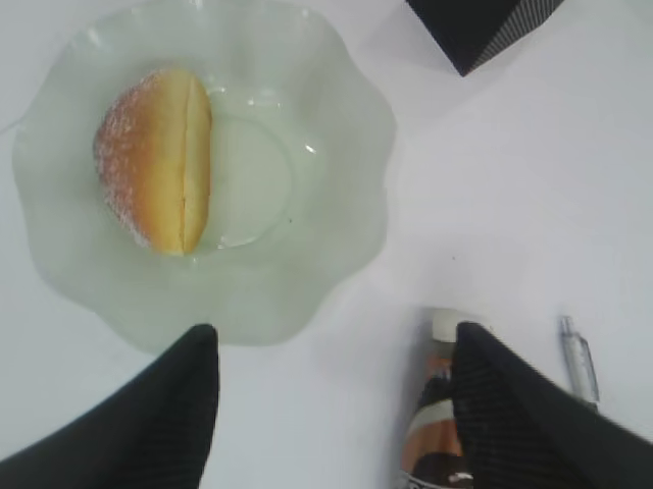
distance camera to pixel <427, 47> ... 35.2cm
distance camera to pixel <365, 395> ... 33.5cm
distance camera to pixel <344, 403> ... 33.4cm
